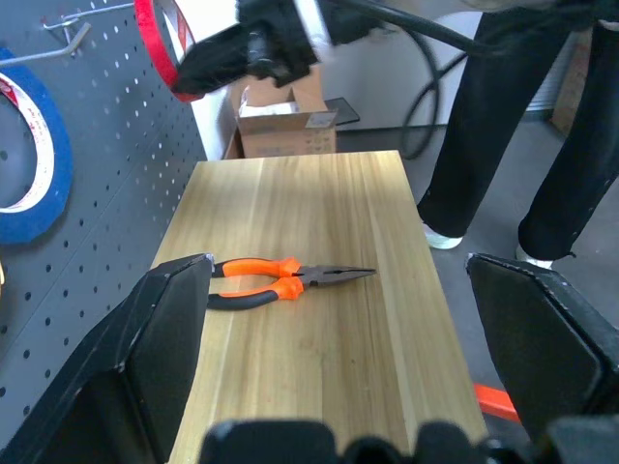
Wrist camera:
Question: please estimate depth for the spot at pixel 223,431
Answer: 4.6 centimeters

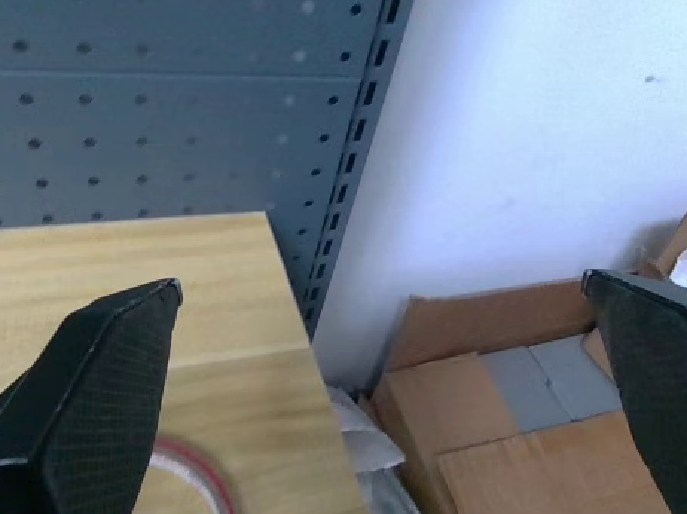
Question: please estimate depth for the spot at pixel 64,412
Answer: 6.3 centimeters

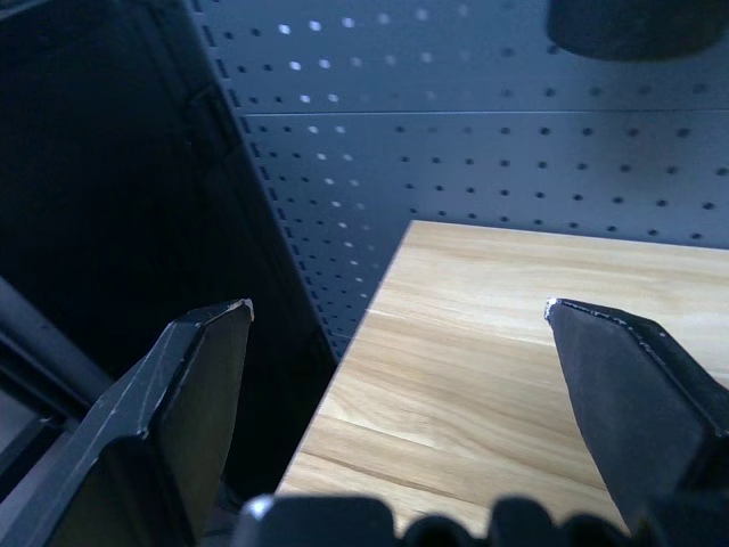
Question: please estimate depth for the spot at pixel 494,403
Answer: 24.5 centimeters

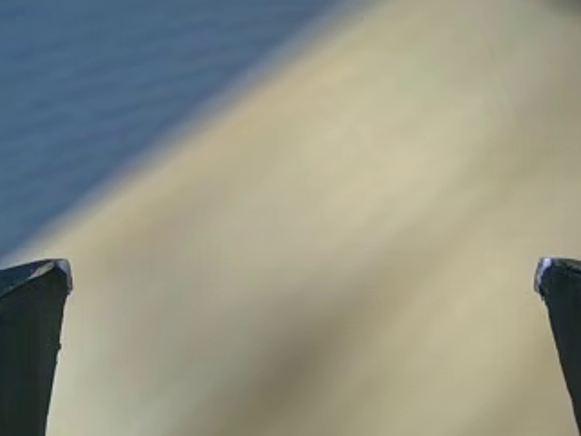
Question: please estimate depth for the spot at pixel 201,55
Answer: 30.4 centimeters

